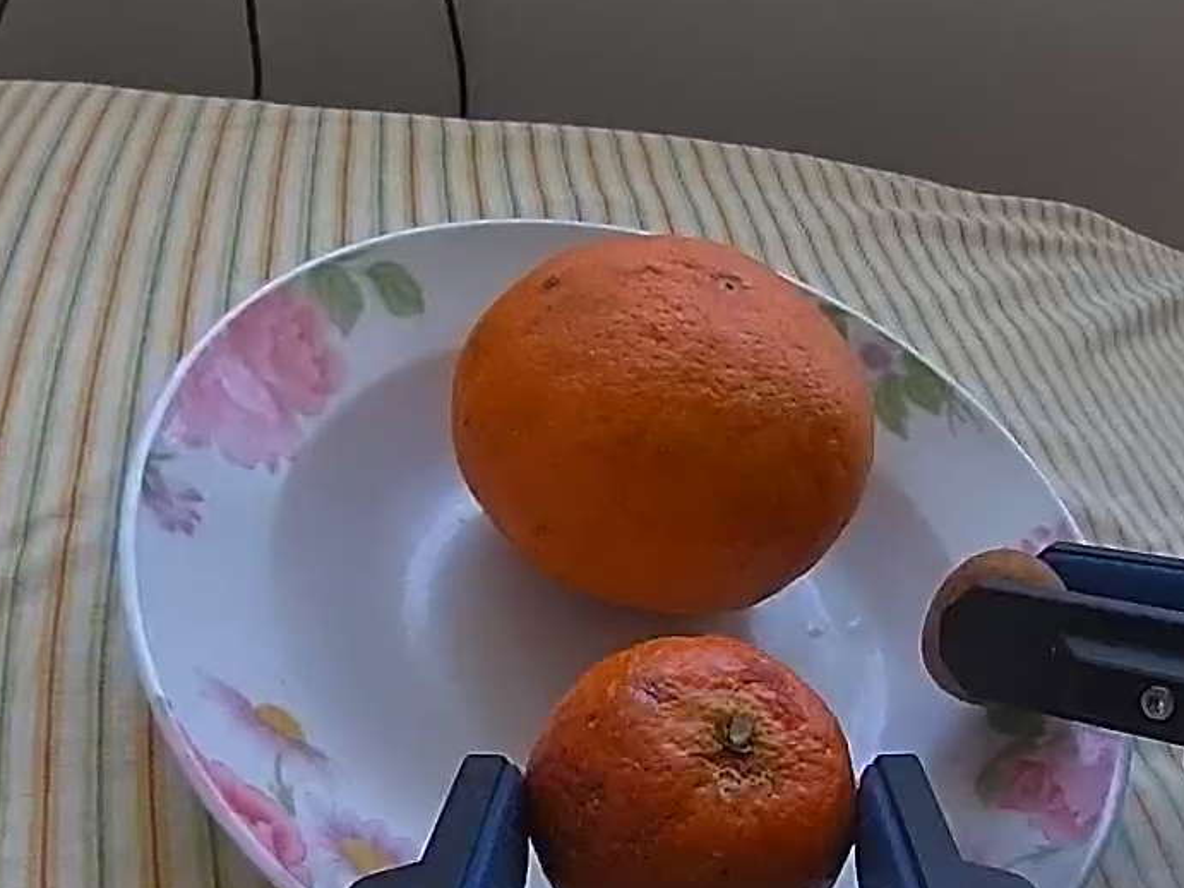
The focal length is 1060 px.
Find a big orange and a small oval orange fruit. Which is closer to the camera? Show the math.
Big orange: at (660, 414), depth ≈ 15.5 cm
Small oval orange fruit: at (689, 784), depth ≈ 10.9 cm
Compare the depths: 10.9 < 15.5
Answer: small oval orange fruit
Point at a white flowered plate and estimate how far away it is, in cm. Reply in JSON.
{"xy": [336, 630], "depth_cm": 16.8}
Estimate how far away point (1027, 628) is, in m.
0.15
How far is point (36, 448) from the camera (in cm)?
18.4
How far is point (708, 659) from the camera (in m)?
0.12
